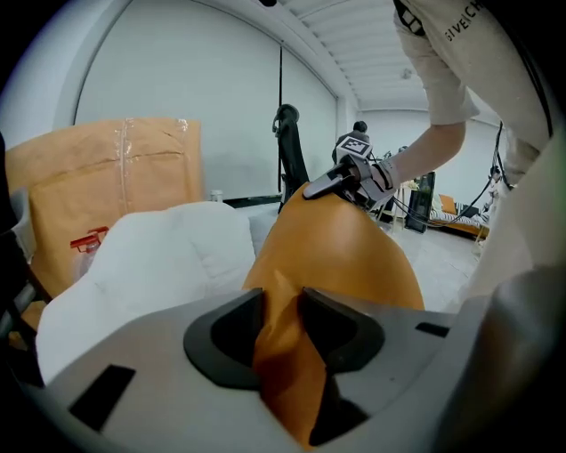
### If I'm looking through this camera, how far away is the spot at pixel (262,178)?
1) 24 inches 2) 49 inches
2)

### Find the depth of the spot at pixel (212,262).
1) 12 inches 2) 6 inches 3) 51 inches 4) 25 inches
1)

### depth of the spot at pixel (328,130)
1) 819 inches 2) 81 inches 3) 176 inches 4) 379 inches
2)

### How long would a straight line from the spot at pixel (208,253) to the spot at pixel (328,130) be?
1) 108 inches 2) 58 inches
1)

### Going by depth from the camera, is the spot at pixel (212,153) the nearer one relative to the spot at pixel (242,172)?
1) No 2) Yes
2)

### I'd like the distance from the camera to the spot at pixel (391,171).
1) 6 inches 2) 9 inches
2)

